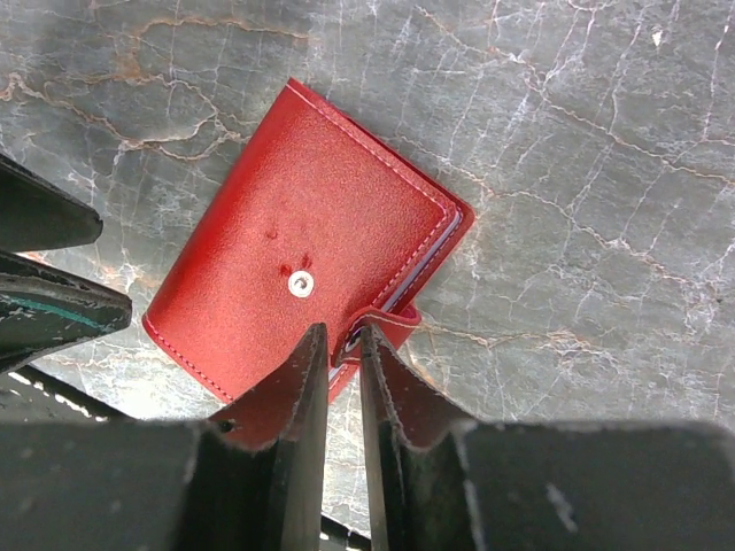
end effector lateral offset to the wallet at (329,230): Left by 0.2 inches.
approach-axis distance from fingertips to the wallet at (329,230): 1.4 inches.
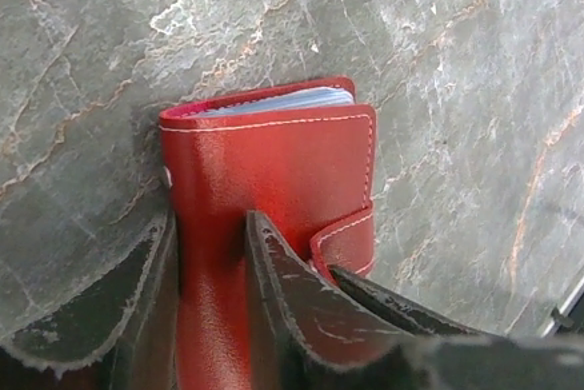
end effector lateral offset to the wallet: Right by 0.7 inches.
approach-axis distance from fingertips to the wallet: 0.7 inches.
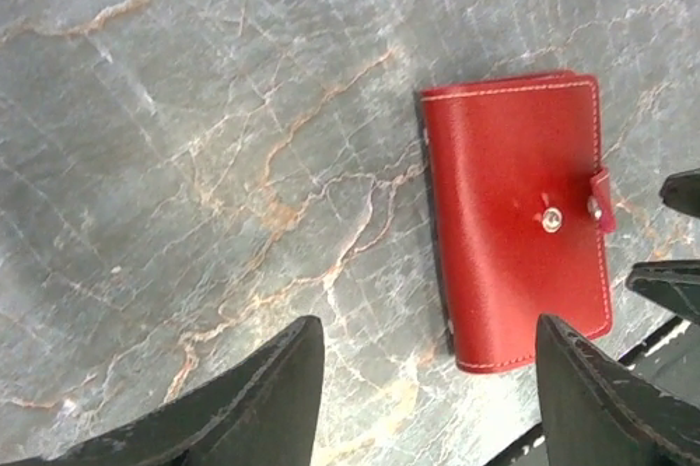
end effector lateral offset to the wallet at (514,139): Right by 1.2 inches.
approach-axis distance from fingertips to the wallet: 3.5 inches.
